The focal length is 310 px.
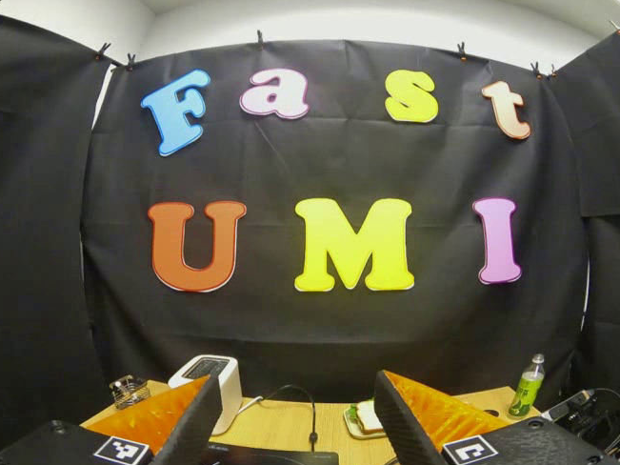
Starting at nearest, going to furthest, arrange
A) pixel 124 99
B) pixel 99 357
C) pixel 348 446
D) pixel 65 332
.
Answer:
pixel 348 446, pixel 65 332, pixel 99 357, pixel 124 99

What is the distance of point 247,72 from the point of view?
0.954 metres

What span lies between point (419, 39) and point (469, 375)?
1.518 meters

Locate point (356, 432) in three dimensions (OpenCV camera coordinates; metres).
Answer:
(0.118, 0.551, 0.588)

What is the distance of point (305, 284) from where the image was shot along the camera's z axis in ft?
2.933

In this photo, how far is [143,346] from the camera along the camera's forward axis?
846mm

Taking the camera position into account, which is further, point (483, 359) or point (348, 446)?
point (483, 359)

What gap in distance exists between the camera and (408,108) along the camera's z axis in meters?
0.935

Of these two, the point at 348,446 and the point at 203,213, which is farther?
the point at 203,213

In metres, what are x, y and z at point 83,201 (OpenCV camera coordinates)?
(-0.793, -0.135, 0.849)

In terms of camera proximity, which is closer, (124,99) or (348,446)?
(348,446)

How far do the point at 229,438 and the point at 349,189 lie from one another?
2.804 ft

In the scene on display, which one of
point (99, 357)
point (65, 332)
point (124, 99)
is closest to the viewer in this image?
point (65, 332)

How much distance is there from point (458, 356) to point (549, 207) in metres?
0.693

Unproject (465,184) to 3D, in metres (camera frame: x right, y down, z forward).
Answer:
(0.508, -0.183, 0.895)

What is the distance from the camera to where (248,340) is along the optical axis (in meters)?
0.863

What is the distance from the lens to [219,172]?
0.925m

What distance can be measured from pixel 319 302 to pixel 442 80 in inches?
39.63

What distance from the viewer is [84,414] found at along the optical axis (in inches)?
25.23

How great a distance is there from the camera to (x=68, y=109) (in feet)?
2.370

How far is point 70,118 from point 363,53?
109.0cm

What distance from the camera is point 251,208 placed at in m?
0.915

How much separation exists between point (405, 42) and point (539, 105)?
2.115 feet
